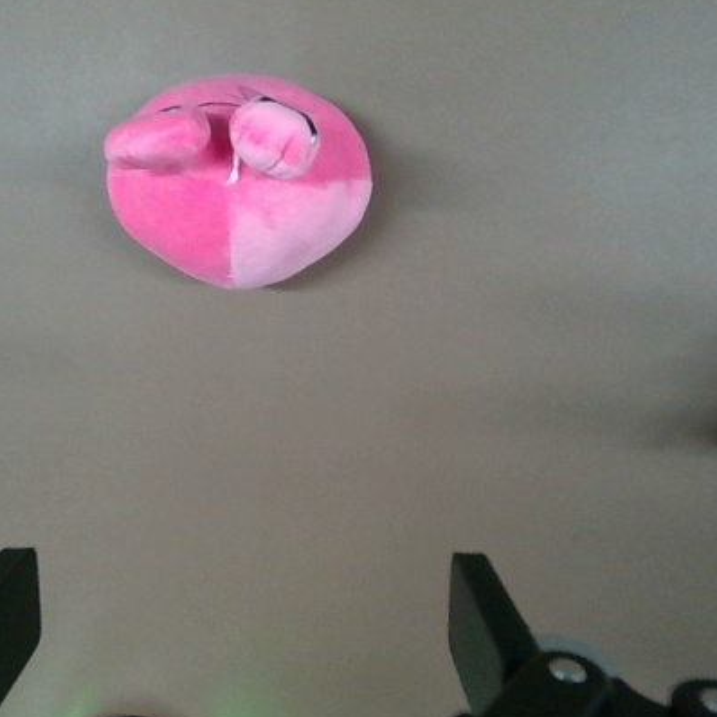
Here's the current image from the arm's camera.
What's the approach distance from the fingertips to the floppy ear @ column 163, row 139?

~9.2 in

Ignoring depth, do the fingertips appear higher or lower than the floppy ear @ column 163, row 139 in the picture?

lower

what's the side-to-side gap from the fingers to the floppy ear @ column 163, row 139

left by 2.4 in

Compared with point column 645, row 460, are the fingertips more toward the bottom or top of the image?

bottom

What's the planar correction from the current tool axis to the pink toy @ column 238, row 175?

left by 0.8 in, then up by 5.3 in

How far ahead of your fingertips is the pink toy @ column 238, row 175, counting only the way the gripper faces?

~10.7 in

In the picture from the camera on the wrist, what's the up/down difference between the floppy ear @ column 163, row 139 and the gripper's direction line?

up by 5.8 in

